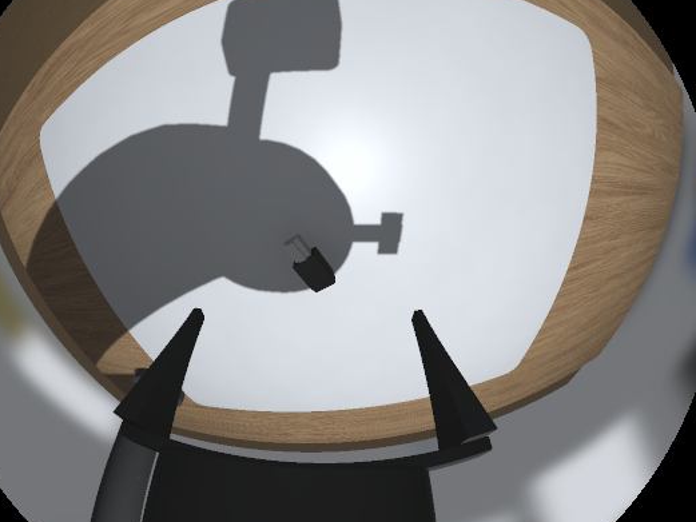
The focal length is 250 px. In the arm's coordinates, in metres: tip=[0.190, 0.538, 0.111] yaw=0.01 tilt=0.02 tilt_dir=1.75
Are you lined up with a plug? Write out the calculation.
Plug: pixel (310, 265)
Where the gripper would land: (309, 260)
Error right in the image ≈ 0.001 m
Error up in the image ≈ -0.003 m
Image right, in the arm's axes = (cos(yaw), sin(yaw)) = (cos(0.01), sin(0.01)) = (1.000, 0.010)
Image up, in the arm's axes = (-sin(yaw), cos(yaw)) = (-0.010, 1.000)
Move = error right * image right + error up * image up = 0.001 * (1.000, 0.010) + (-0.003) * (-0.010, 1.000) = (0.001, -0.003) m
Target = tip + move = (0.190, 0.538) + (0.001, -0.003) = (0.191, 0.535) m
Distance to move = sqrt(0.001^2 + (-0.003)^2) = 0.003 m
Lined up (within 0.02 m)? 0.003 < 0.02, so yes
